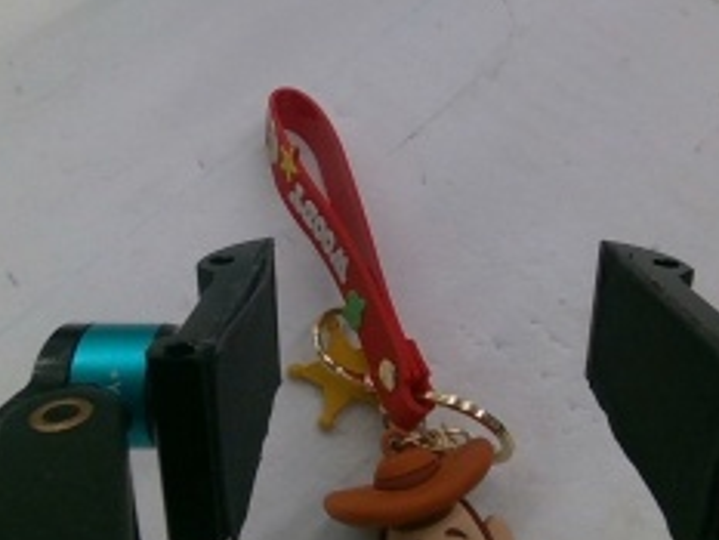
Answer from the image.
> Which sits further from the lens, point [112, 177] or the red strap at [334, 236]? Answer in JSON.
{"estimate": "point [112, 177]"}
> What's the depth to point [399, 165], in m? No need to be exact. Answer in JSON.
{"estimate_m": 0.21}
> Estimate, in the real 3D scene, the distance from the red strap at [334, 236] to point [10, 72]. Use m. No need to be exact. Answer in JSON.
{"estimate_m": 0.14}
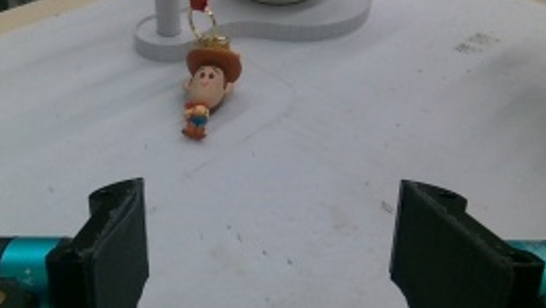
> Which sits further from the lens, the white stand at [276, 21] or point [222, 282]? Answer in JSON.
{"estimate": "white stand at [276, 21]"}
> What's the depth to point [280, 83], in m? No need to be exact. Answer in JSON.
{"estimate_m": 0.36}
> Estimate, in the real 3D scene, the distance from the keychain at [205, 87] to the white stand at [276, 21]. Use m. No need to be exact. Answer in JSON.
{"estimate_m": 0.13}
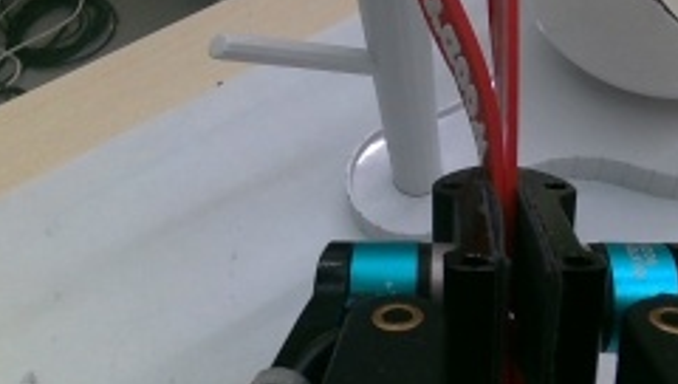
> Which sits further from the lens, the white post stand at [385, 35] or point [156, 131]? Answer in JSON.
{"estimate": "point [156, 131]"}
> What's the depth to point [156, 151], in m? No need to be exact. Answer in JSON.
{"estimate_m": 0.29}
> Estimate, in the real 3D scene, the distance from point [600, 80] to the white post stand at [385, 35]. Use m. No need to be exact. Answer in JSON.
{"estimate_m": 0.11}
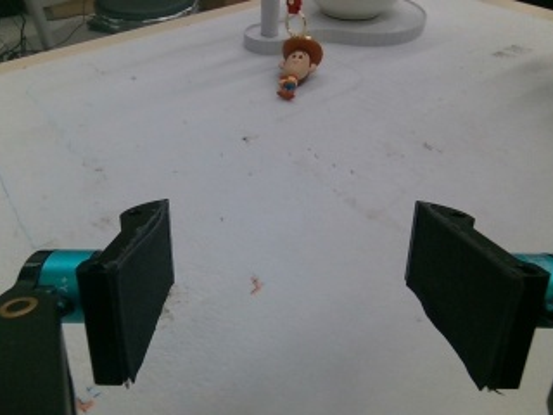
> Which sits further from the lens, the keychain at [294, 64] or point [477, 360]? Answer in JSON.
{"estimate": "keychain at [294, 64]"}
> What's the depth to point [289, 121], in m? No need to be exact. Answer in JSON.
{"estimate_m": 0.32}
> Estimate, in the real 3D scene, the distance from point [529, 217] to the keychain at [294, 64]. Use m. No need to be exact. Answer in JSON.
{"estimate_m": 0.23}
